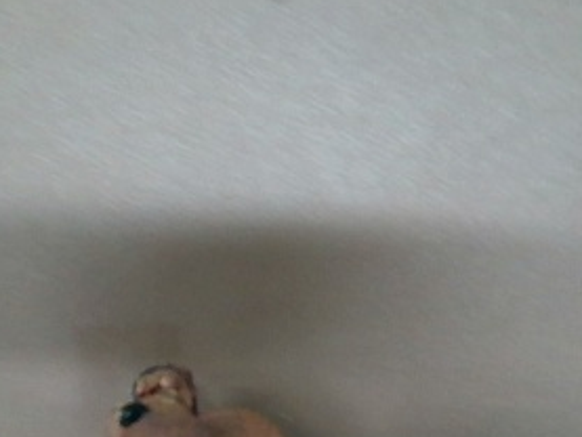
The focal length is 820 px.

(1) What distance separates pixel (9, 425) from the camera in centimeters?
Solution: 17.1 cm from the camera.
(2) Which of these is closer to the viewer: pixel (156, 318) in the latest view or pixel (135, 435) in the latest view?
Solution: Pixel (135, 435) in the latest view is in front.
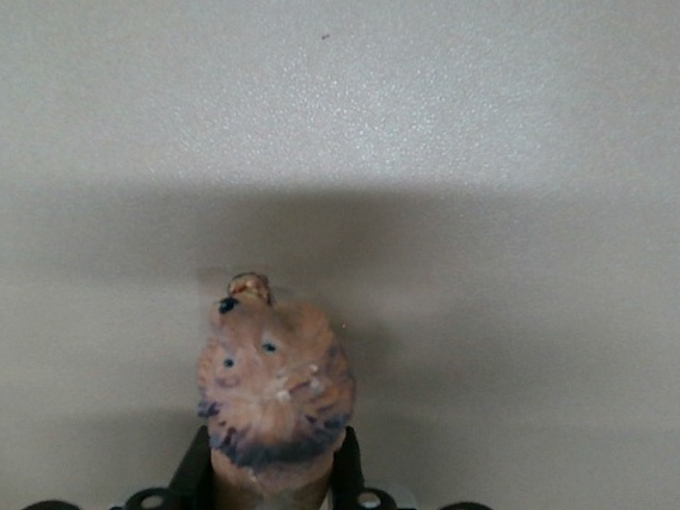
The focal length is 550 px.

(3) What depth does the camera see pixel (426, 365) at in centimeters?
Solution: Depth: 17.2 cm.
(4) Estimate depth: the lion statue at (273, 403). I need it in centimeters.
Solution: Approximately 10.1 cm.
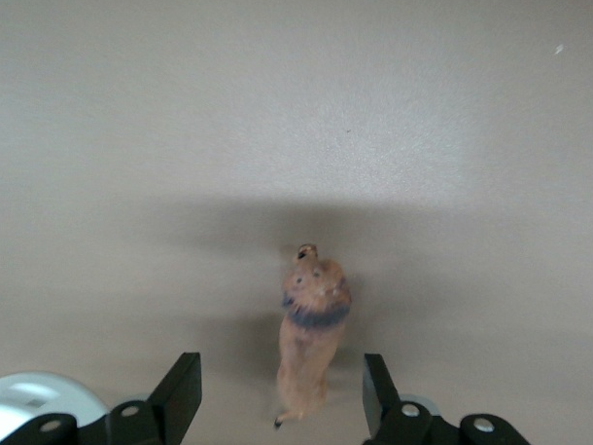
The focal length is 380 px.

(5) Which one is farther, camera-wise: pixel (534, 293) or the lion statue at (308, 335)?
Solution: Pixel (534, 293) is the farther one.
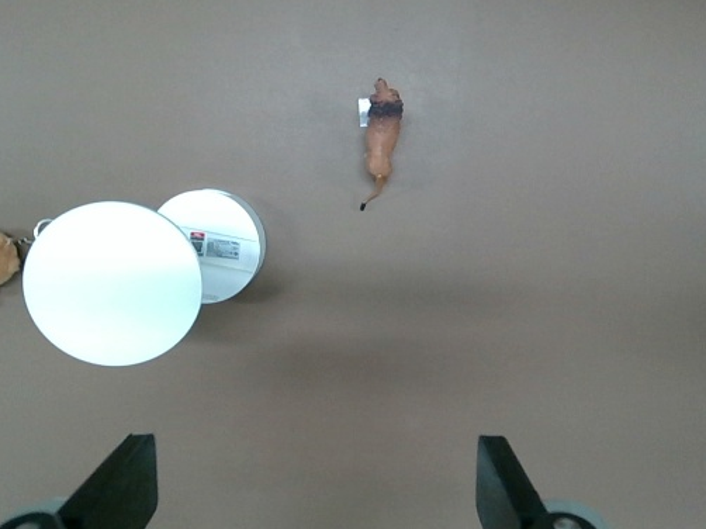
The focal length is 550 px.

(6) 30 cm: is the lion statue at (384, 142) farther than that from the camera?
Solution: yes
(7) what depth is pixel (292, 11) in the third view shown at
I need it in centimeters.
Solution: I'd say 21.6 cm.
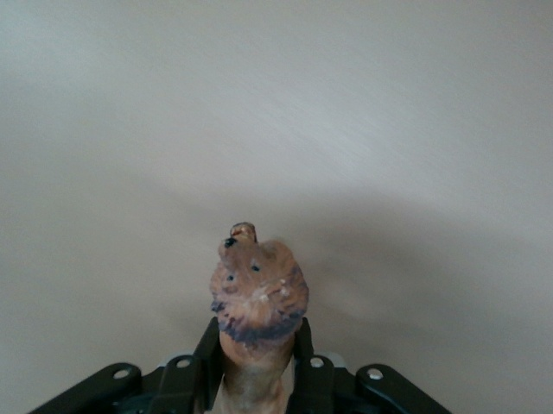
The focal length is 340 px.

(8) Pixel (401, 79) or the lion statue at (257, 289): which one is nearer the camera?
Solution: The lion statue at (257, 289), I think.
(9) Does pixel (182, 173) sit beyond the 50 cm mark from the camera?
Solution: no
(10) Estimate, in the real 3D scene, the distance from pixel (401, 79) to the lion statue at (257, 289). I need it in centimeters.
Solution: Estimated: 14.3 cm.
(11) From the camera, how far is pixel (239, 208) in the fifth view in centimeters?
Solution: Its depth is about 20.8 cm.
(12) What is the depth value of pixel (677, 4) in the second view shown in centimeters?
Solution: It's roughly 15.6 cm from the lens.
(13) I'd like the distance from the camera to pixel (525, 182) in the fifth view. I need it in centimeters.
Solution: It's 17.5 cm away.
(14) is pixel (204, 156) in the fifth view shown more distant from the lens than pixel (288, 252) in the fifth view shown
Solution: yes
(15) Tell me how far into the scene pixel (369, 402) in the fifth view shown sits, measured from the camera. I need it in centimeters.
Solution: That's 10.2 cm.
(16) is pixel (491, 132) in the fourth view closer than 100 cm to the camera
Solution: yes
